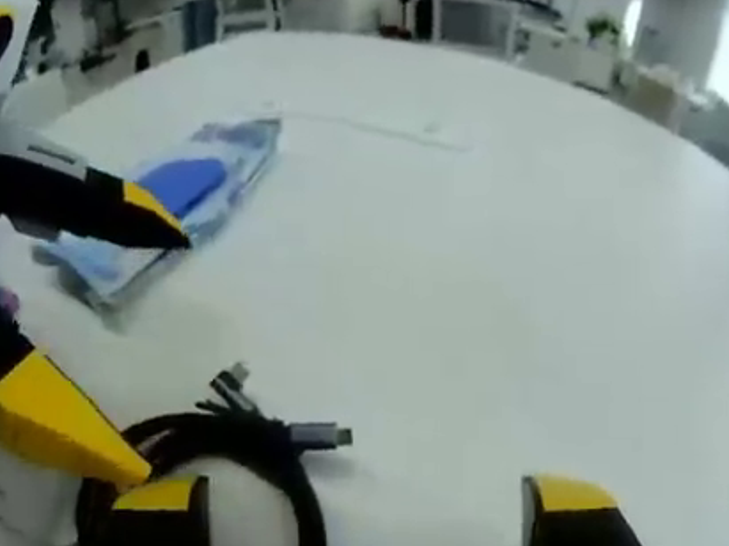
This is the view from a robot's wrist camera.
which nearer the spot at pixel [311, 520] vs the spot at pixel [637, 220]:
The spot at pixel [311, 520]
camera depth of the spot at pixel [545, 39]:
80.6 inches
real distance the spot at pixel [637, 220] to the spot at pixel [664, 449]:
9.4 inches
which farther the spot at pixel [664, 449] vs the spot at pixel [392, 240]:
The spot at pixel [392, 240]
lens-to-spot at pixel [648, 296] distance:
8.7 inches
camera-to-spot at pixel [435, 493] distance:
5.1 inches
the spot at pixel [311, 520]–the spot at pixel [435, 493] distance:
2.0 inches
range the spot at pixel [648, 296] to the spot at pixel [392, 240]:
7.7 inches
